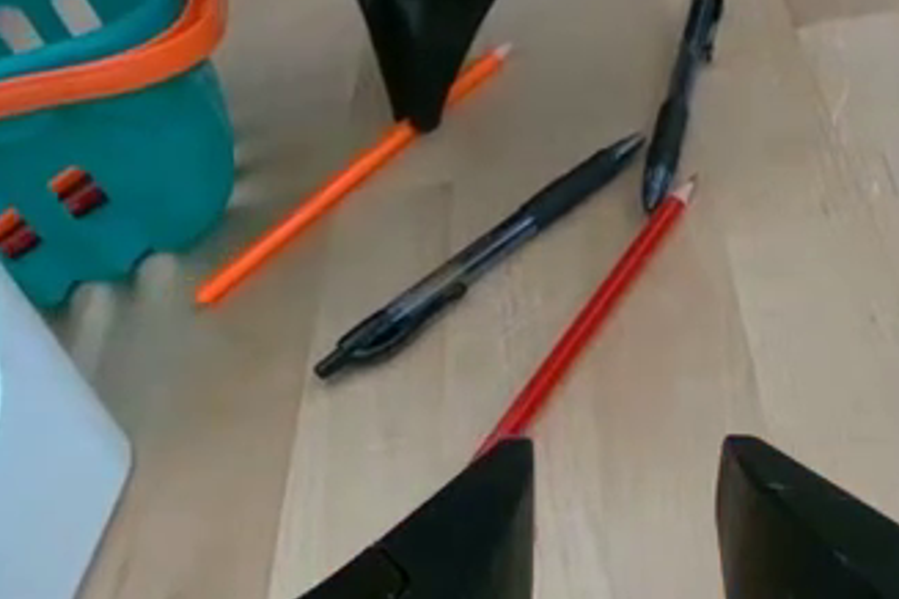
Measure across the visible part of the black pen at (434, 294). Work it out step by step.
True span ~ 14.1 cm
Opposite edges: (322, 377), (641, 143)
Apparent span = sqrt((641 - 322)**2 + (377 - 143)**2) = 396 px
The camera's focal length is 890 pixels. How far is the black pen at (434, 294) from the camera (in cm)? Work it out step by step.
Depth = focal length * true span / apparent span = 890 * 14.1 / 396 = 31.7 cm
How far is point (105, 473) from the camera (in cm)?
26.5
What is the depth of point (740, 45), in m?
0.361
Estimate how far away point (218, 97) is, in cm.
32.9
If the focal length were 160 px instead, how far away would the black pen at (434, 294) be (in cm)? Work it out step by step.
Depth = focal length * true span / apparent span = 160 * 14.1 / 396 = 5.7 cm
